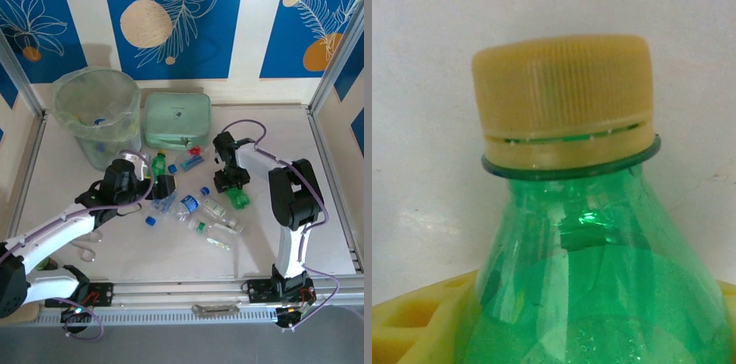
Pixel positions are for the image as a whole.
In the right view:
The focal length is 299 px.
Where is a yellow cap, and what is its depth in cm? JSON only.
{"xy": [565, 98], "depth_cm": 7.2}
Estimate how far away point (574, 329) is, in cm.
6.4
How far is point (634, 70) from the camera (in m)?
0.077
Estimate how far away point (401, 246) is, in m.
0.096
